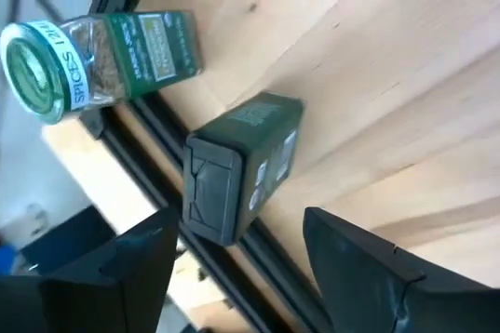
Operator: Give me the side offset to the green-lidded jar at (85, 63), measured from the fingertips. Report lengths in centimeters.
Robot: left by 6.6cm
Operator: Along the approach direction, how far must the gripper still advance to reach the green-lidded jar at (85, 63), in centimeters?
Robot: 4.6cm
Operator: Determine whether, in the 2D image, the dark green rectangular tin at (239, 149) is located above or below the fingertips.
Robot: above
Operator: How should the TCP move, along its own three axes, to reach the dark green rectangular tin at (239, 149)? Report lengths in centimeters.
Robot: right by 0.2cm, up by 2.4cm and forward by 1.4cm
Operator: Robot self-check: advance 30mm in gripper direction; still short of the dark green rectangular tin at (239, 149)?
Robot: no
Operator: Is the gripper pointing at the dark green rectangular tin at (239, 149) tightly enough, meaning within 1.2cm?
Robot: no
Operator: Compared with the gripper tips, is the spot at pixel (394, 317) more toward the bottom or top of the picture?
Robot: bottom
